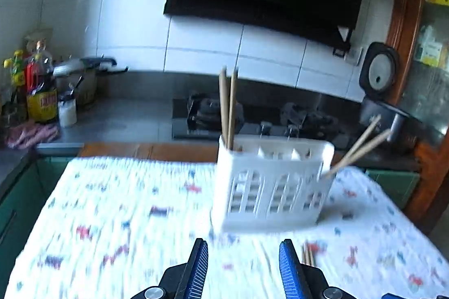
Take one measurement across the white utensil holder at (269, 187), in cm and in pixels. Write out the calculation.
True span ≈ 15.0 cm
Opposite edges: (269, 231), (276, 139)
Span in the image = √((276 - 269)² + (231 - 139)²) = 92 px
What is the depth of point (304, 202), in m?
0.402
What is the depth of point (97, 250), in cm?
31.2
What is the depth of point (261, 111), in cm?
110.9
